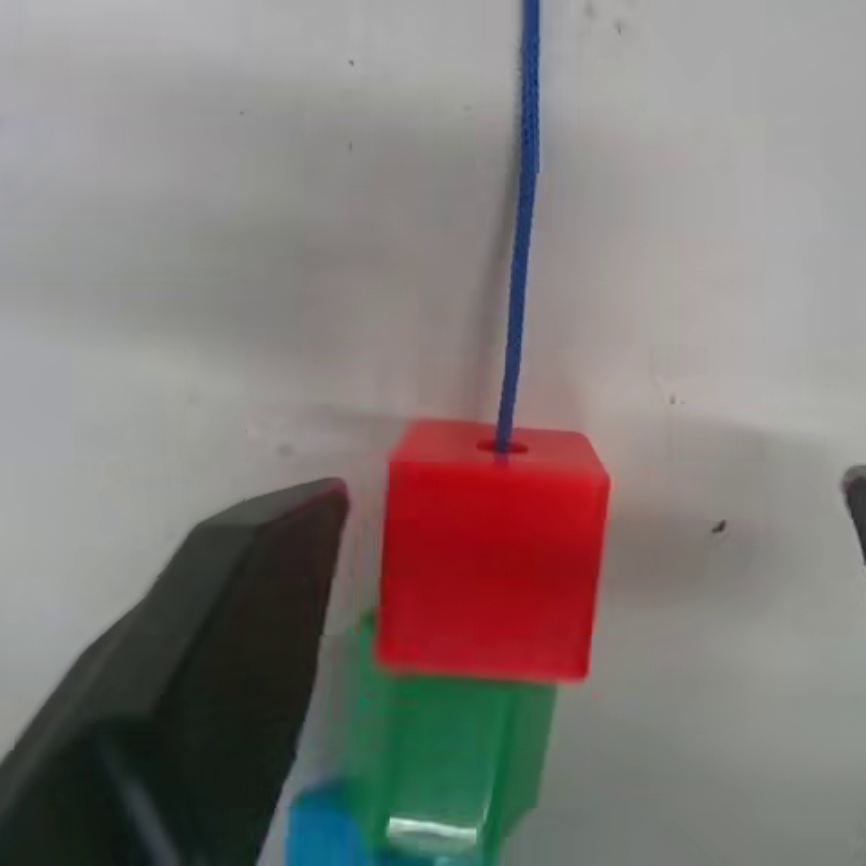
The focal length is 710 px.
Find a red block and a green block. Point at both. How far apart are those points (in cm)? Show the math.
Red block: at (491, 545), depth ≈ 8.9 cm
Green block: at (444, 753), depth ≈ 10.0 cm
Gap across the image ≈ 3.2 cm
Depth gap = 10.0 - 8.9 = 1.1 cm
Total distance = √(gap across the image² + depth gap²) = √(3.2² + 1.1²) = 3.4 cm
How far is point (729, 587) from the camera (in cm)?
11.8
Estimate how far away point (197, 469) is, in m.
0.11
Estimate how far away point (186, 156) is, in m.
0.10
